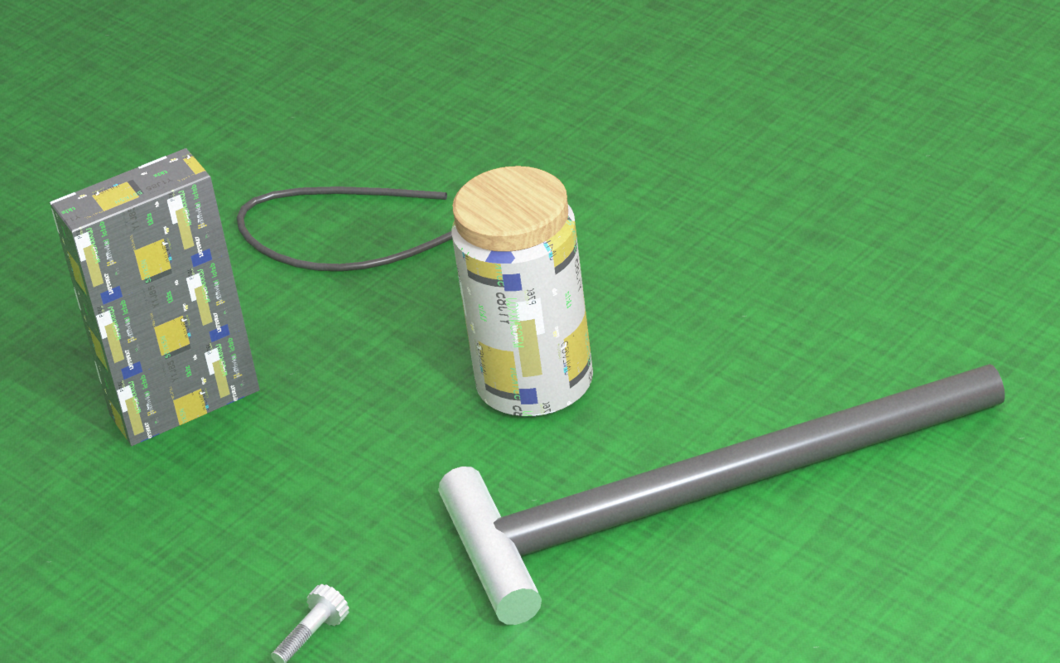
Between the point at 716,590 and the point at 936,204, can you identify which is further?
the point at 936,204

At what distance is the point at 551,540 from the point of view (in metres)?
1.458

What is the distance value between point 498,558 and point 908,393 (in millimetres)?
269

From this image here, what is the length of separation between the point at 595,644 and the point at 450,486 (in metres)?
0.140

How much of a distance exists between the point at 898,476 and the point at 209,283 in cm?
42.9

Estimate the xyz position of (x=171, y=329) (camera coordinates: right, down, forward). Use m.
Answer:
(-0.218, -0.001, 1.548)

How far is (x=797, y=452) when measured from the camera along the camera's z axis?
1.484m

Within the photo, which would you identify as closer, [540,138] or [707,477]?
[707,477]

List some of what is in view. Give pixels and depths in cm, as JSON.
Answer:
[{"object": "bolt", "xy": [320, 612], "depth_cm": 142.9}, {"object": "jar", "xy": [522, 291], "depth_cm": 149.2}]

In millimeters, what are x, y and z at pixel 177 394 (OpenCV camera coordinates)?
(-219, 39, 1577)

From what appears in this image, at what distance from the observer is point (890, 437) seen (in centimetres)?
150.2

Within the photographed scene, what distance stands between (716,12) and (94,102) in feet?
1.532

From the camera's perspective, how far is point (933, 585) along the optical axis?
4.646 ft

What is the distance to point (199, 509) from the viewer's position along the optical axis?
153.0 centimetres

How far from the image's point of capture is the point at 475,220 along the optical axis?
1481 millimetres

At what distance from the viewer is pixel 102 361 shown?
5.097 ft

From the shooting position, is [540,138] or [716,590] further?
[540,138]

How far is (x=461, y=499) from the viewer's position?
147.5cm
